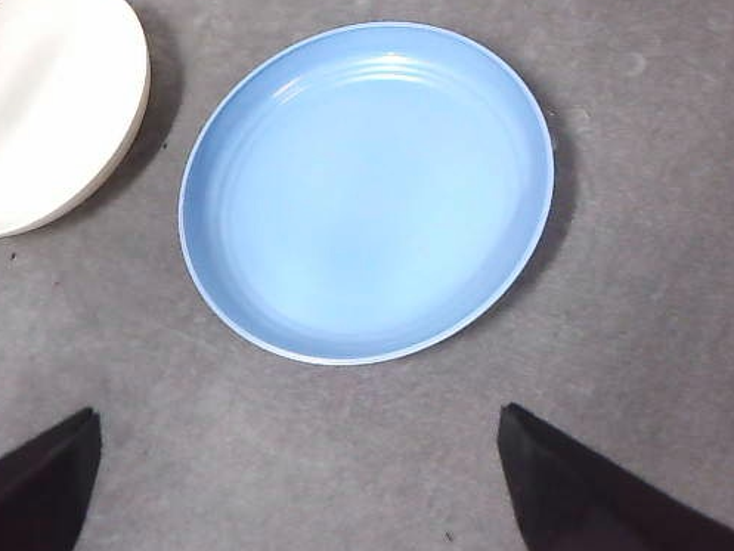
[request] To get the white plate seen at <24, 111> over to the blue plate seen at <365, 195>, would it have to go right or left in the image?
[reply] Right.
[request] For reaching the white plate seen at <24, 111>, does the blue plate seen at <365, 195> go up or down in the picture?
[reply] Up.
